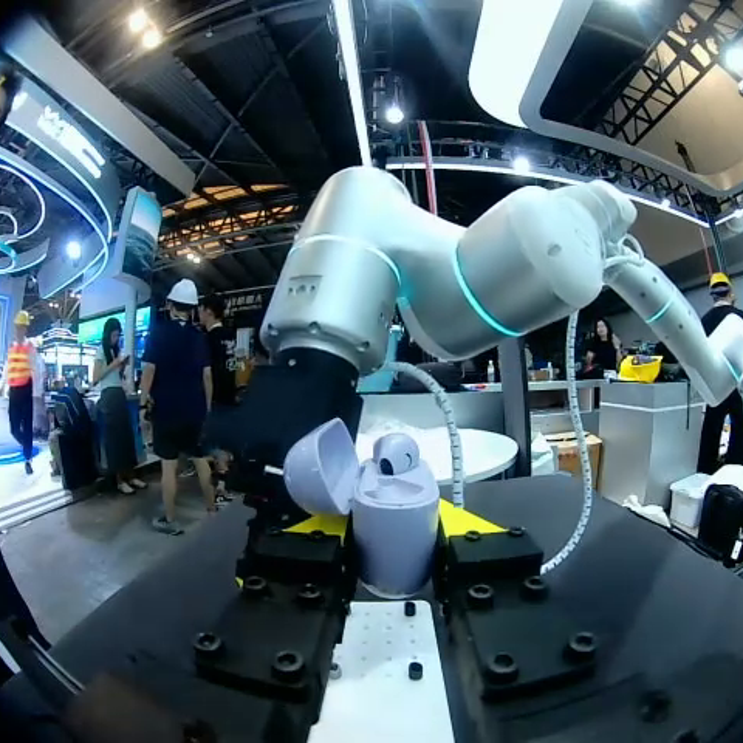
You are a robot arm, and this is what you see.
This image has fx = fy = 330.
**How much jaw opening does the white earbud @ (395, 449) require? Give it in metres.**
0.014 m or so.

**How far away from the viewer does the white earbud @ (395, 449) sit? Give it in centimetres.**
I'd say 10.1 cm.

